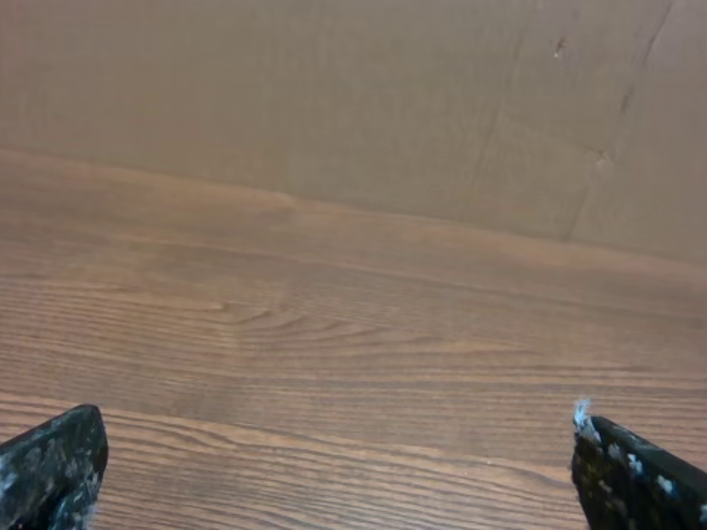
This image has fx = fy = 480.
Prompt: Which is closer to where the photo was taken from, the spot at 498,368 or the spot at 96,373?
Response: The spot at 96,373

Prompt: Distance from camera: which is greater, the spot at 469,412 or the spot at 682,128?
Response: The spot at 682,128

Prompt: how far is it the spot at 556,142 to the spot at 498,368
Use centimeters.
Response: 33.1 cm

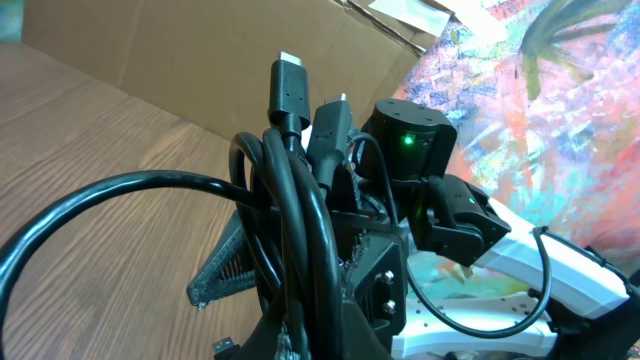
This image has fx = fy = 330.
Prompt: Which is closer to where the photo was taken from, the spot at 77,17 or the spot at 312,222?
Response: The spot at 312,222

Prompt: Distance from camera: which is greater, the spot at 152,99 or the spot at 461,207?
Response: The spot at 152,99

Prompt: how far is it the spot at 37,332 to the spot at 312,222
Use centimeters.
Response: 43.7 cm

